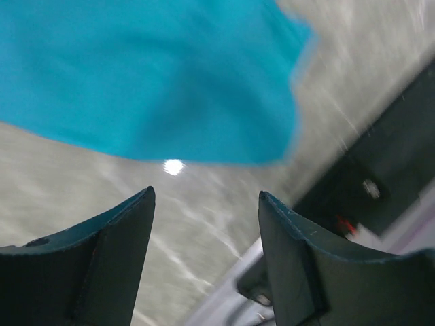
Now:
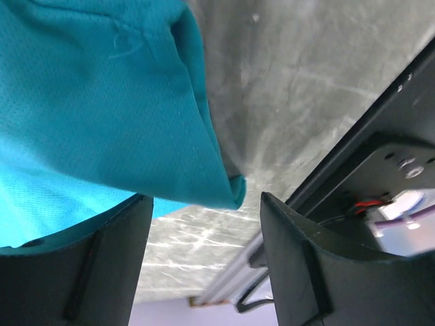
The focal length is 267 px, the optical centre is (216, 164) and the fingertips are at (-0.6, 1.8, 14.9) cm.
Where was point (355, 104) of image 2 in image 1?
[347, 131]
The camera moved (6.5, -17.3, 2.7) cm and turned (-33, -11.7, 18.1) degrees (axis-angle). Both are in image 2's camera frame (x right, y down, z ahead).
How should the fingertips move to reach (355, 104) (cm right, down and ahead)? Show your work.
In image 1: (347, 131)
Lens distortion: small
Corrected for the turn = (347, 131) rotated by (33, 11.7, -18.1) degrees = (437, -168)
Shift in y = -168 - 104 = -272 px
Pixels from centre = -168 - 164 = -332 px
Depth = (focal length × move down - pixels from centre × move ahead) / shift = (267 × (-17.3) - (-332) × 2.7) / (-272) = (-4619.1 - (-896.4)) / (-272) = -3722.7 / (-272) = 13.7 cm
Right of the camera = (x - centre x) × depth / focal length = (355 - 216) × 13.7 / 267 = 7.1 cm
Down from the camera = (y - centre y) × depth / focal length = (104 - 164) × 13.7 / 267 = -3.1 cm
Offset = (right, down, depth) - fingertips = (7.1, -3.1, 13.7) - (-0.6, 1.8, 14.9) = (7.7, -4.9, -1.2) cm
Between the fingers? no
